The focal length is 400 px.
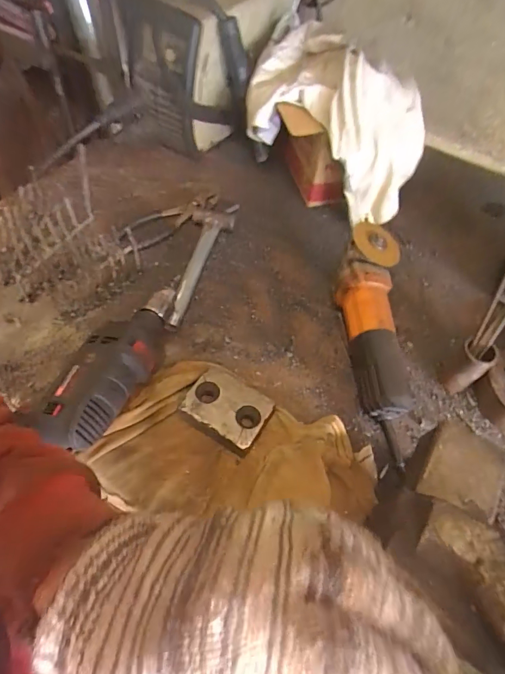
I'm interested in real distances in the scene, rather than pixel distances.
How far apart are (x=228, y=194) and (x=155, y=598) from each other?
25.49 inches

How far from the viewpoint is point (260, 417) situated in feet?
1.575

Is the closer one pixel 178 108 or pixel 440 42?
pixel 178 108

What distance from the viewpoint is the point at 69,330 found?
1.811 ft

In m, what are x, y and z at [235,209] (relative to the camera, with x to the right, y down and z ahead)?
(-0.030, -0.221, 0.688)

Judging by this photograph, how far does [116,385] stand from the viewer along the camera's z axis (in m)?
0.449

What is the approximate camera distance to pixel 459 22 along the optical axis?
2.350ft

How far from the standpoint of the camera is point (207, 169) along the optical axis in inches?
28.78

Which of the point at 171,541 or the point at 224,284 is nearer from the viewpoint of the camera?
the point at 171,541

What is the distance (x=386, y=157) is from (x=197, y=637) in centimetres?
60.4

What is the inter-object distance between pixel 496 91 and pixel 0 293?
3.040 feet

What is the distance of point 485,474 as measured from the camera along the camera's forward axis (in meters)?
0.349

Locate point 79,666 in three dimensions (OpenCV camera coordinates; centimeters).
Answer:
(-7.0, 13.4, 16.0)

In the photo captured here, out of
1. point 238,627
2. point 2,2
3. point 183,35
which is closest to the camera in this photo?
point 238,627

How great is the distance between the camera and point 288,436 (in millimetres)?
483

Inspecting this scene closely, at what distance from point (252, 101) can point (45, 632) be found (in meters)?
0.663

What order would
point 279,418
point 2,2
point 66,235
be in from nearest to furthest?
point 279,418 < point 66,235 < point 2,2

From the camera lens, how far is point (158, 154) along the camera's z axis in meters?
0.735

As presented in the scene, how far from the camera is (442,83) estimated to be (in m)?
0.800

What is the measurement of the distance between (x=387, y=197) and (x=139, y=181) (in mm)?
429

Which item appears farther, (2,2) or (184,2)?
(2,2)

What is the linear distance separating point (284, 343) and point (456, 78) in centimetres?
67.0

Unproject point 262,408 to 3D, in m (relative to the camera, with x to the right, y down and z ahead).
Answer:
(0.012, 0.087, 0.483)
